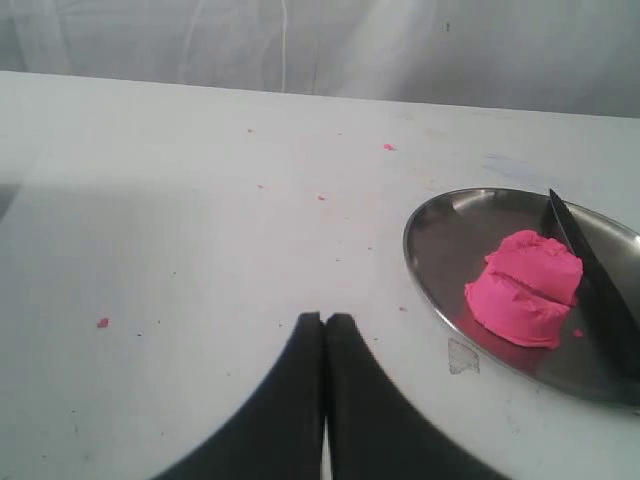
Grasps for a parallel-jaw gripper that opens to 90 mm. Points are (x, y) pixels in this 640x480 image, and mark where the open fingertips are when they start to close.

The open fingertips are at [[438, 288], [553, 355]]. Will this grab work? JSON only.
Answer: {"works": false, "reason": "slips"}

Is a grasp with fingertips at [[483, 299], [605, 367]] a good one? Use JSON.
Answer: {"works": false, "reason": "finger_hits_object"}

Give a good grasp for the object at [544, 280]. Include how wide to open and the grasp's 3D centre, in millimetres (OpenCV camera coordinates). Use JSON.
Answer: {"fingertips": [[464, 263], [572, 321]], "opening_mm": 89, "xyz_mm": [157, 59, 395]}

